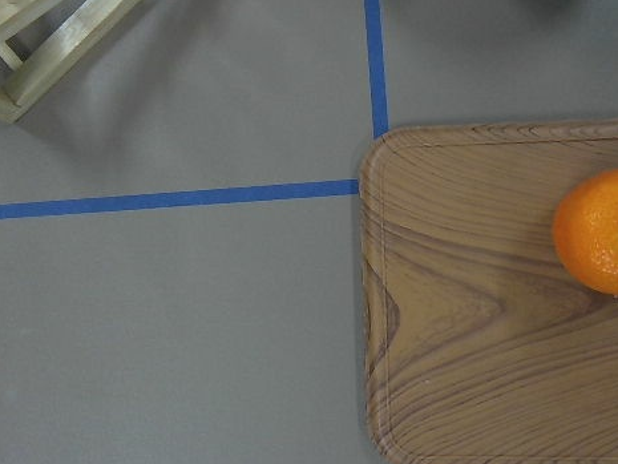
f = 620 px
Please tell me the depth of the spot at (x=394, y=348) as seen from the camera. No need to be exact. Around 387 mm
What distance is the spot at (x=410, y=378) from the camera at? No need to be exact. Around 386 mm
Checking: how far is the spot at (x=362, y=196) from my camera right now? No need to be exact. Around 393 mm
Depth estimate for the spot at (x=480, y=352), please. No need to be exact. Around 380 mm
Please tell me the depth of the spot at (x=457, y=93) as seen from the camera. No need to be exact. Around 397 mm
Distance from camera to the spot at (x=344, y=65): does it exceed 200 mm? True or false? True
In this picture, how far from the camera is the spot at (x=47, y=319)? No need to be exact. Around 426 mm
